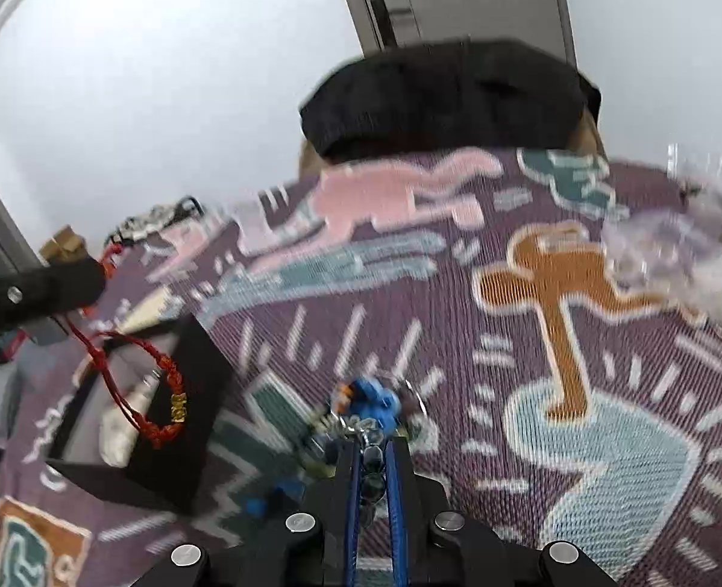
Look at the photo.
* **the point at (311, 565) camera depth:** 2.4 inches.
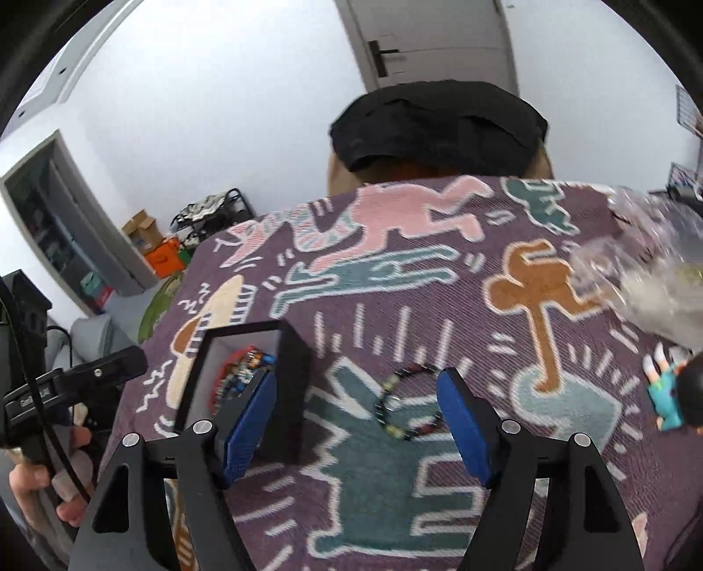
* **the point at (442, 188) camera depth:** 13.9 inches.
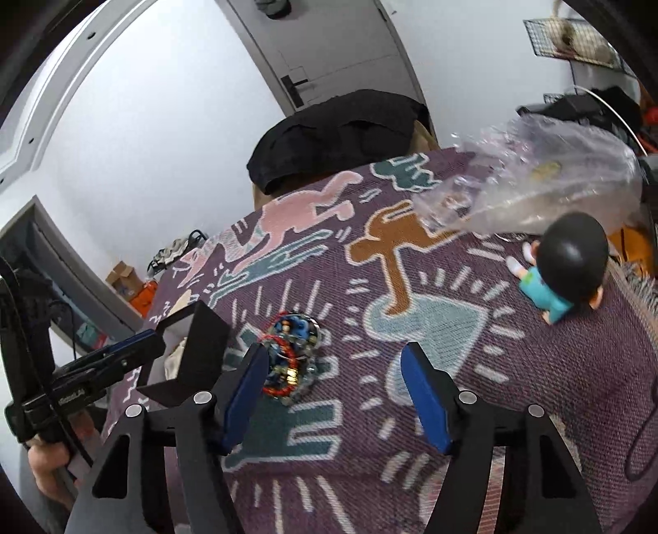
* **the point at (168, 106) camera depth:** 44.2 inches.
